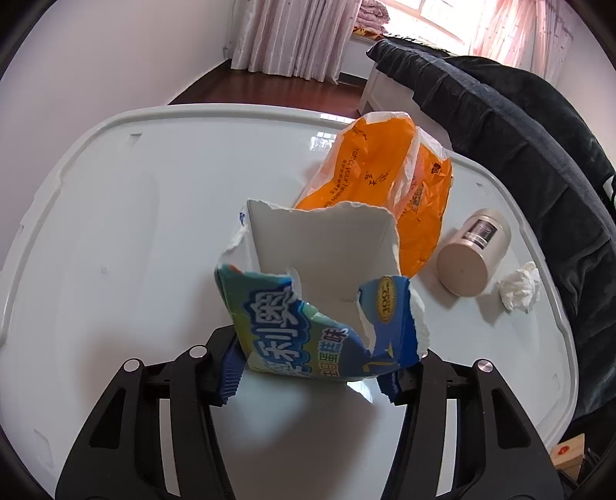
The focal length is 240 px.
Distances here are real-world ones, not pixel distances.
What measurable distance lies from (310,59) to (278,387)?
1866 mm

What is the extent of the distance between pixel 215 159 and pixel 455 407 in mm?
262

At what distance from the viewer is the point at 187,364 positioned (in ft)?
0.22

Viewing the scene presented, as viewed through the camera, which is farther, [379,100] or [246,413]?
[379,100]

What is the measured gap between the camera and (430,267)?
169 millimetres

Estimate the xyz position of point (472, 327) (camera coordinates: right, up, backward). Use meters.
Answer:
(0.127, -0.060, -0.145)

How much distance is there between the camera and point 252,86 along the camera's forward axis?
1.22m

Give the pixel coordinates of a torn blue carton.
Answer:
(320, 308)

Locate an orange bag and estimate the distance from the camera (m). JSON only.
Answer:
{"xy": [385, 181], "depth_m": 0.123}

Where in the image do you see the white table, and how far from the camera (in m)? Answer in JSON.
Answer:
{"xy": [116, 231], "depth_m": 0.124}

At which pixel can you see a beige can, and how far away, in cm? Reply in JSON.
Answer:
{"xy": [472, 258], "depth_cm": 13.4}

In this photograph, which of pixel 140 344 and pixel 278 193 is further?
pixel 278 193

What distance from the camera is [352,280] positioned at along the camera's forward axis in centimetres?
9.1

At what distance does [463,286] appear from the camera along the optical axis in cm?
14.7

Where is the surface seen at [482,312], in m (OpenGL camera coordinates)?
(0.144, -0.052, -0.154)

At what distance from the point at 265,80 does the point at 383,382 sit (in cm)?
179.0

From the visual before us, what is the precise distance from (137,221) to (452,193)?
310 mm

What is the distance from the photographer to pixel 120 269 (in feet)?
0.37

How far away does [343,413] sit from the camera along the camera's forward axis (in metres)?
0.10

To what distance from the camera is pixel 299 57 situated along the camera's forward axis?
1288mm

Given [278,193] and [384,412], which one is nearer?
[384,412]
